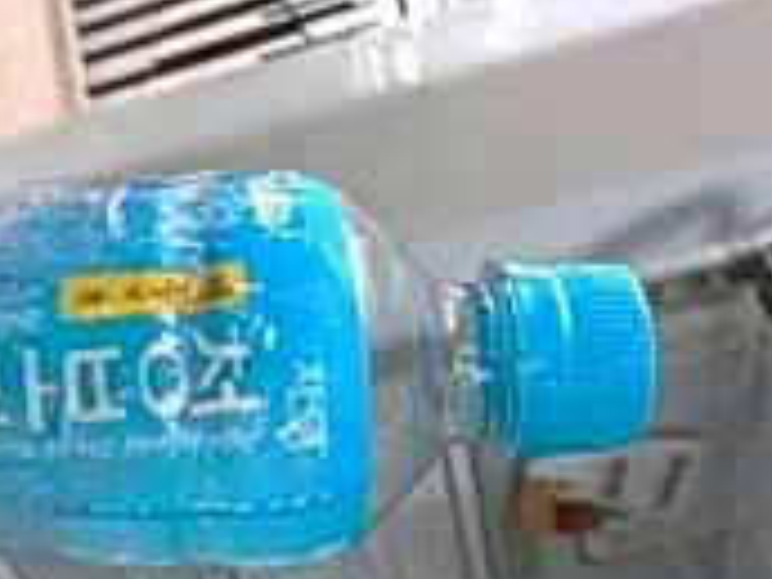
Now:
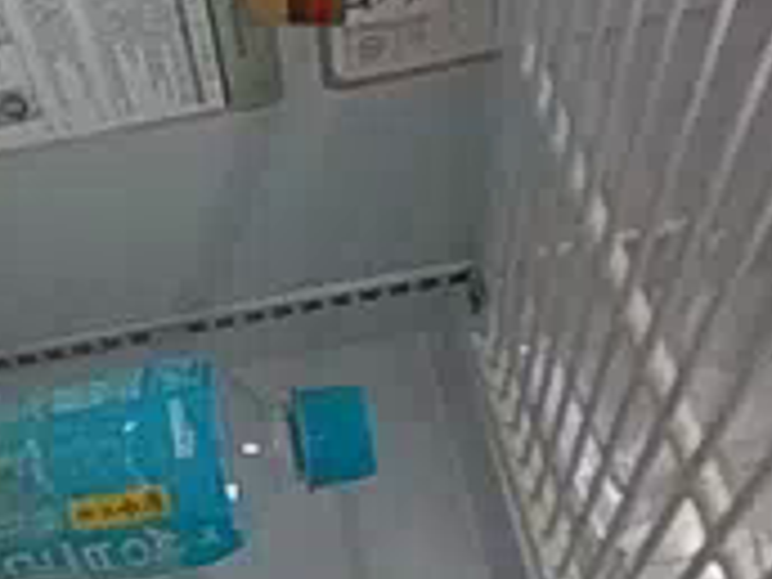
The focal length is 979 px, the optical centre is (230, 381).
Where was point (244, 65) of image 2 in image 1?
[510, 559]
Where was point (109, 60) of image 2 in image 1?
[395, 563]
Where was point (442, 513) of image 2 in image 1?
out of view
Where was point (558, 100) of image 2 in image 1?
out of view
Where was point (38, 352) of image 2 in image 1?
out of view
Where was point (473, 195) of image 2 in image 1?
out of view
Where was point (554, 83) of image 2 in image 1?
out of view
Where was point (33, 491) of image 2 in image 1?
out of view
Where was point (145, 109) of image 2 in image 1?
out of view
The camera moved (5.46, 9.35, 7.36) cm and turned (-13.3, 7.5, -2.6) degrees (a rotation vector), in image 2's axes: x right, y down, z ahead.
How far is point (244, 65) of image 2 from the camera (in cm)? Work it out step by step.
Match in image 1: (510, 559)
Lens distortion: small
With the camera's turn undone = (510, 559) rotated by (13.3, -7.5, 2.6) degrees = (369, 337)
Parallax in y = 337 − 65 = 272 px
Pixels from centre = 337 − 381 = -44 px
Depth = (focal length × move down − pixels from centre × move ahead) / parallax = (979 × 9.35 − (-44) × 7.36) / 272 = (9153.65 − (-323.84)) / 272 = 9477.49 / 272 = 34.8 cm
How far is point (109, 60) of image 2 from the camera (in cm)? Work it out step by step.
Match in image 1: (395, 563)
Lens distortion: small
With the camera's turn undone = (395, 563) rotated by (13.3, -7.5, 2.6) degrees = (260, 337)
Parallax in y = 337 − 60 = 277 px
Pixels from centre = 337 − 381 = -44 px
Depth = (focal length × move down − pixels from centre × move ahead) / parallax = (979 × 9.35 − (-44) × 7.36) / 277 = (9153.65 − (-323.84)) / 277 = 9477.49 / 277 = 34.2 cm
